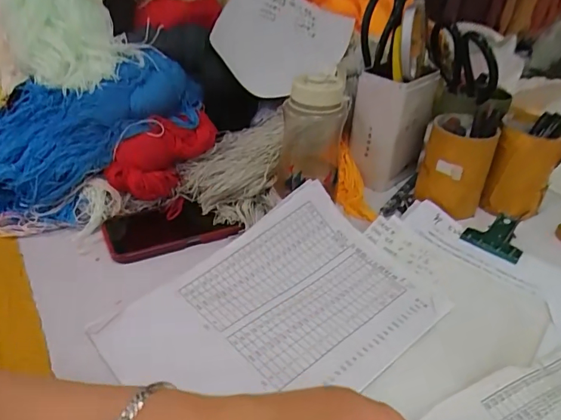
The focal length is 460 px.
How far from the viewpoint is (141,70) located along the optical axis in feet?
1.904

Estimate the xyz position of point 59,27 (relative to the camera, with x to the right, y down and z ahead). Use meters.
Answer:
(-0.282, -0.233, 0.582)

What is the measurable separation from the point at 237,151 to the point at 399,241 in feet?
0.768

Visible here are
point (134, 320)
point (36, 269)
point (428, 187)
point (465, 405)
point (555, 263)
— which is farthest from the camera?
point (428, 187)

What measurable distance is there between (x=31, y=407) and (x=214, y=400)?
111 millimetres

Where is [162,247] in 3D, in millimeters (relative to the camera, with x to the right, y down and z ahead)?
(-135, 44, 523)

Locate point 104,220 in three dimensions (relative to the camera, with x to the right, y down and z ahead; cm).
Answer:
(-21.3, 1.3, 55.2)

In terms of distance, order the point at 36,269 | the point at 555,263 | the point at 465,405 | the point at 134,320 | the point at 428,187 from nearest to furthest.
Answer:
the point at 465,405 < the point at 134,320 < the point at 36,269 < the point at 555,263 < the point at 428,187

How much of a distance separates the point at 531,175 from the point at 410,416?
38.1 centimetres

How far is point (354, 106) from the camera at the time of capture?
0.642 m

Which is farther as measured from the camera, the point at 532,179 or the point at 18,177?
the point at 532,179

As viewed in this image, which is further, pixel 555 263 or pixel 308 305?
pixel 555 263

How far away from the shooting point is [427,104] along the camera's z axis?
0.640 m

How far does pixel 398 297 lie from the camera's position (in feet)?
1.564

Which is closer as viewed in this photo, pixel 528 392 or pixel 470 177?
pixel 528 392

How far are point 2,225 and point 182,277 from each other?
231mm

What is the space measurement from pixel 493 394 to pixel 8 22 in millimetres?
673

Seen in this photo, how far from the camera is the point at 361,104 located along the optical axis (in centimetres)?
62.5

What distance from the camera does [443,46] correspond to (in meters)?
0.571

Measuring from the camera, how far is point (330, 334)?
0.433m

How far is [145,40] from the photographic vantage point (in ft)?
1.907

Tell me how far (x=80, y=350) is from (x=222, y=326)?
0.426ft

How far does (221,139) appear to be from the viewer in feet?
2.028
